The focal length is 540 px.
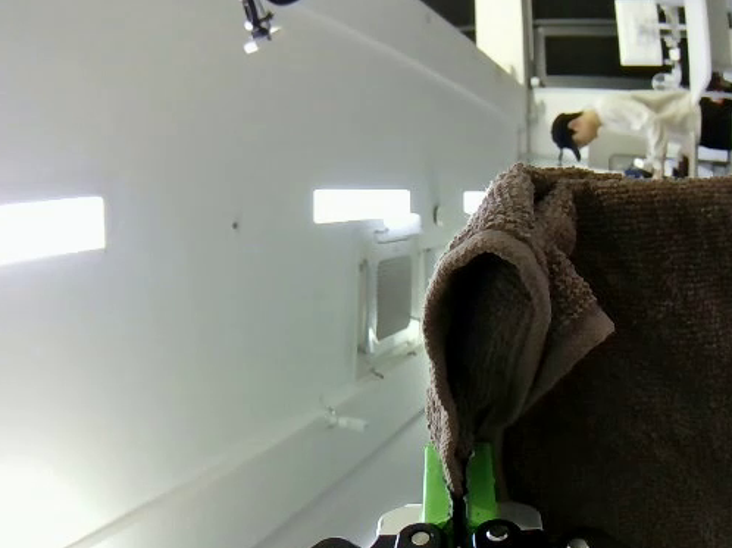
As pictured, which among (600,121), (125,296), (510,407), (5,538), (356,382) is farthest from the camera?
(356,382)

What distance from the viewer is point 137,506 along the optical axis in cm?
172.2

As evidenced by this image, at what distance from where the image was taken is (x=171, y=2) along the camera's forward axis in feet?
5.78

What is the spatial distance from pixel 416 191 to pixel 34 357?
2.65 metres

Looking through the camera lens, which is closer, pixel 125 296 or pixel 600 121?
pixel 125 296

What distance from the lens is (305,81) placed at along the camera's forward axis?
247.7cm

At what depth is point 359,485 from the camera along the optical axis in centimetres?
301.0

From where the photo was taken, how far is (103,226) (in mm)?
1621

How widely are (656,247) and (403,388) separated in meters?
3.50

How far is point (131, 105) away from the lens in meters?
1.68

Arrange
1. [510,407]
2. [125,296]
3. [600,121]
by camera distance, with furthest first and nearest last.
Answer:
[600,121], [125,296], [510,407]

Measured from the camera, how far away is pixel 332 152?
2719mm

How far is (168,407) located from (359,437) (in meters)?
1.47

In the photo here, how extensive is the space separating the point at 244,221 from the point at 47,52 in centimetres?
107.1

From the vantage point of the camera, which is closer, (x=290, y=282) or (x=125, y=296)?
(x=125, y=296)

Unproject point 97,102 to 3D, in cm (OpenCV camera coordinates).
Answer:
(-87.6, -58.3, 155.9)

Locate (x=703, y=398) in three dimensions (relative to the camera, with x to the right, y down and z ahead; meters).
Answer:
(0.080, 0.028, 0.107)

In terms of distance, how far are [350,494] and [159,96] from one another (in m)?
2.34

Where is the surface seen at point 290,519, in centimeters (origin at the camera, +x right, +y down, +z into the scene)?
(-38.4, 124.7, 251.5)

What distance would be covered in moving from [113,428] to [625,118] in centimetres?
250.6

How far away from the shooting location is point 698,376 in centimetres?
10.7

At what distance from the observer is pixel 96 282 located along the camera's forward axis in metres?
1.60
